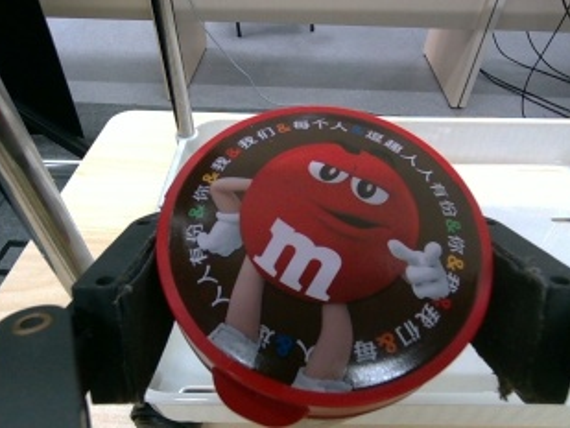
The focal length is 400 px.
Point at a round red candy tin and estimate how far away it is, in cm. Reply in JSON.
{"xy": [323, 242], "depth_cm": 7.6}
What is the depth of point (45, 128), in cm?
125.5
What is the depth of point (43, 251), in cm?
12.0
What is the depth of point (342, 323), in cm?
6.9
